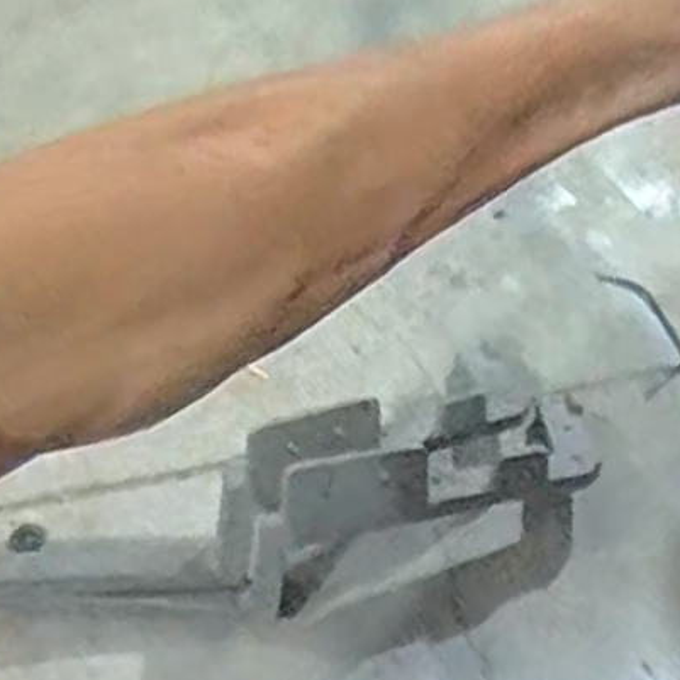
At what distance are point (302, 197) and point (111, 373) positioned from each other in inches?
2.72

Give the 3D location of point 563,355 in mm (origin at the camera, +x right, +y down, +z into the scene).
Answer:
(196, 14, 990)

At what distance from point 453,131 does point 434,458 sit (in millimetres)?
537

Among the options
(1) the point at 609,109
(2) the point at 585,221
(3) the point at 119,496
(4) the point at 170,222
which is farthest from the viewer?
(2) the point at 585,221

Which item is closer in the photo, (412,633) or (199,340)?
(199,340)

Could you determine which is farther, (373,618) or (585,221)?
(585,221)

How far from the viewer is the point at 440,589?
812 mm

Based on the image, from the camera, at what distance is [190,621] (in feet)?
2.53

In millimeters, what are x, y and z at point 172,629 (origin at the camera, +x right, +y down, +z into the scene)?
(-118, 204, 770)

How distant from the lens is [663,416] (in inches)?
37.01

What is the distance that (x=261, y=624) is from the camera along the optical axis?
774 millimetres

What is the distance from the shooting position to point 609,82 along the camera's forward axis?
1.079ft

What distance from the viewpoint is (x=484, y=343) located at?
3.242 feet

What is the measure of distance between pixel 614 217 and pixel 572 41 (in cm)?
82.4

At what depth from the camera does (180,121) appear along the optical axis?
293 millimetres

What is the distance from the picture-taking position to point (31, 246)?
0.28 metres

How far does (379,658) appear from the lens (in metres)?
0.77

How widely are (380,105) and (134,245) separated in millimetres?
77

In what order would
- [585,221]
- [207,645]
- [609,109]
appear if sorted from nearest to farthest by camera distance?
[609,109], [207,645], [585,221]

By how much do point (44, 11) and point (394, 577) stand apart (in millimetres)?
860

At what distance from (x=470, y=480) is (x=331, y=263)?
52.6 cm

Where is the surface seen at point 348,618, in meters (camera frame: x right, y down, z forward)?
(0.006, 0.198, 0.786)

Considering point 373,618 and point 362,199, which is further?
point 373,618
